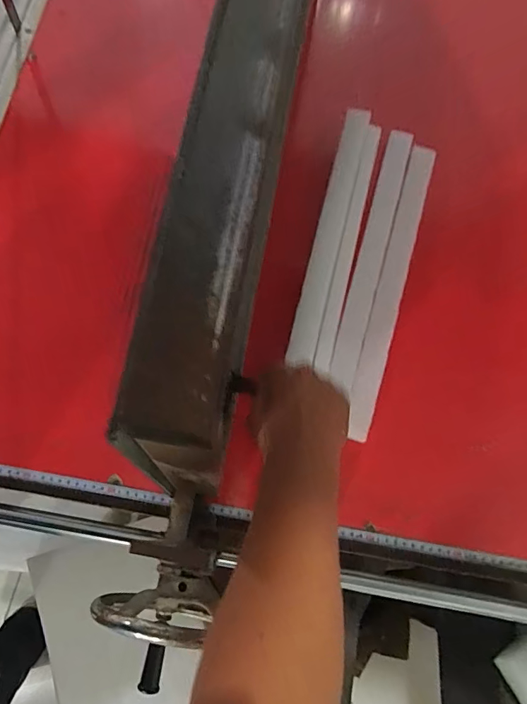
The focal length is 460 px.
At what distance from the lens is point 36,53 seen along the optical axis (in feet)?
2.50

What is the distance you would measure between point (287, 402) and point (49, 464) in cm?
30.0

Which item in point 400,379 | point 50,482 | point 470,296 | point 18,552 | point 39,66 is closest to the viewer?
point 50,482

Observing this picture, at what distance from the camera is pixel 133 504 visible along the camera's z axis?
0.49 metres

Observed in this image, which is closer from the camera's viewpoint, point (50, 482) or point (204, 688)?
point (204, 688)

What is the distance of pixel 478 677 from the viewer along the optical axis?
663 mm

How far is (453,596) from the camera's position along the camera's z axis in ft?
1.61

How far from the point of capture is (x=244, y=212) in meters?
0.28

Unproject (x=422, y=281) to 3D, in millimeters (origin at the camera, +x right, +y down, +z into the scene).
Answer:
(208, -79, 643)

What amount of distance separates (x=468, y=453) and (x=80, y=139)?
0.67 meters

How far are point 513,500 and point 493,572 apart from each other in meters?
0.09

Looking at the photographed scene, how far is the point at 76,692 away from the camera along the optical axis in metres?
0.59

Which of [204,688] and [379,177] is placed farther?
[379,177]

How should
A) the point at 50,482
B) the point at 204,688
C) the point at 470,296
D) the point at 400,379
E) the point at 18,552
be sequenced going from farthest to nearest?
the point at 18,552, the point at 470,296, the point at 400,379, the point at 50,482, the point at 204,688

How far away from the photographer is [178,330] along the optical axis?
0.800 feet

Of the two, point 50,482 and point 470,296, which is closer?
point 50,482

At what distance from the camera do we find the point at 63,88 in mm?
738

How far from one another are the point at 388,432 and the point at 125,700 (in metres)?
0.56

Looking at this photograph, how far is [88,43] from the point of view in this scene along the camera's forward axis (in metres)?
0.79

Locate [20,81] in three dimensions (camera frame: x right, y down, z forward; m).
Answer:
(-0.349, -0.368, 0.715)

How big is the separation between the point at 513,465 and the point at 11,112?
31.83 inches

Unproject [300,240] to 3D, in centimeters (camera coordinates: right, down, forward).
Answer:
(4.2, -12.2, 58.8)

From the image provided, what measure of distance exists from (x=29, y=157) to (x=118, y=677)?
0.77 m
